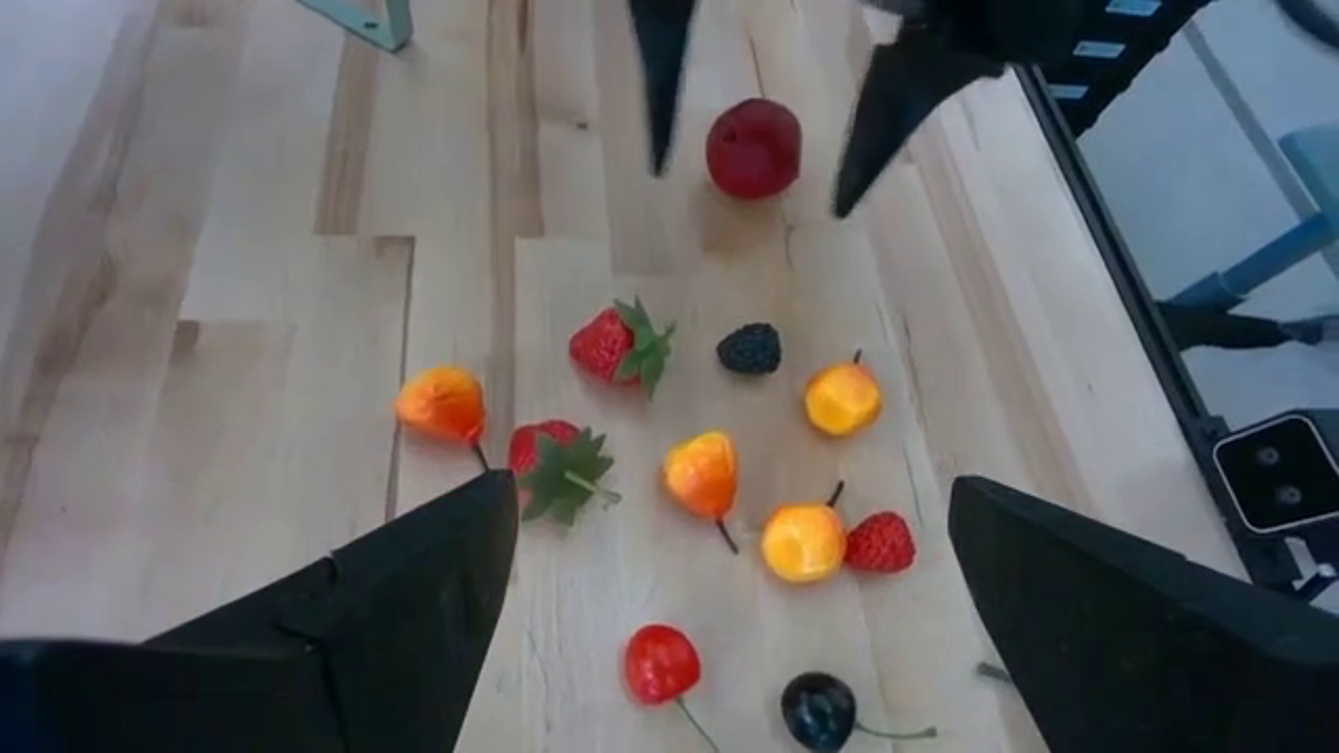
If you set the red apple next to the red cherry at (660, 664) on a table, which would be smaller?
the red cherry

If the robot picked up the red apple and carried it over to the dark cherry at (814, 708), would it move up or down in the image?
down

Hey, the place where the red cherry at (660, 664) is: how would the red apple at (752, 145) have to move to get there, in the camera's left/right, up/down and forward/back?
left by 4.0 centimeters, then down by 20.2 centimeters, then back by 8.9 centimeters

